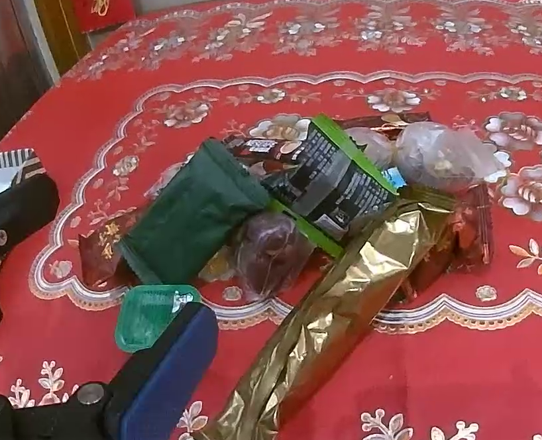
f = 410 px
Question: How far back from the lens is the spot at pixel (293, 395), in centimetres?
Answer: 17.6 centimeters

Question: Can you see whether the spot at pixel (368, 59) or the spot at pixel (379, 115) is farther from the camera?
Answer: the spot at pixel (368, 59)

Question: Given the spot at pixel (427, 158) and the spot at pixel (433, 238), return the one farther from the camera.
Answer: the spot at pixel (427, 158)

